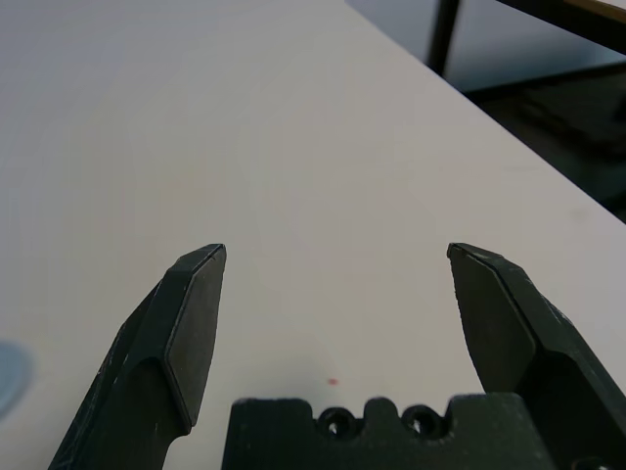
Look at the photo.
From the lens, the spot at pixel [187, 307] is about eighty-seven millimetres away.
From the lens, the spot at pixel [129, 437] is about sixty-seven millimetres away.
The spot at pixel [162, 447] sits seventy-nine millimetres from the camera.
Looking through the camera, the spot at pixel [149, 351] is about seventy-four millimetres away.
The camera sees the spot at pixel [189, 344] at a depth of eighty-eight millimetres.
The estimated depth of the spot at pixel [540, 329] from the camera is eighty millimetres.
Looking through the camera, the spot at pixel [187, 388] is about eighty-four millimetres away.
